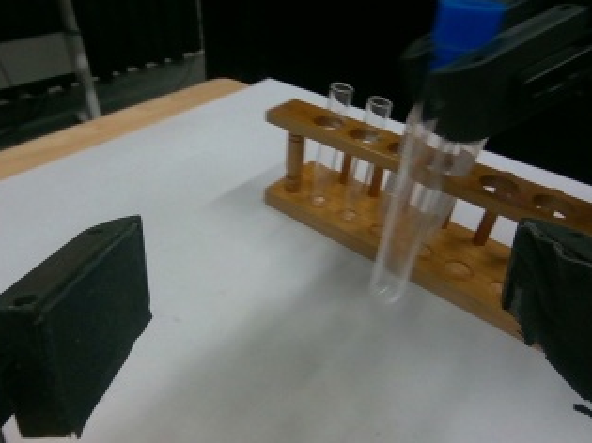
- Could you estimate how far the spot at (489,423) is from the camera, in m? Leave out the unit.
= 0.215
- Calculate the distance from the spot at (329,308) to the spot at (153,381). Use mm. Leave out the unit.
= 115
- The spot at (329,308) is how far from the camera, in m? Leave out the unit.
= 0.269
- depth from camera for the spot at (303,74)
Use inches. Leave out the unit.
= 47.4
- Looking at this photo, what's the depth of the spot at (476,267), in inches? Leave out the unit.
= 11.3
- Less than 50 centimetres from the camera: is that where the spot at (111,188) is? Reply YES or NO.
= YES
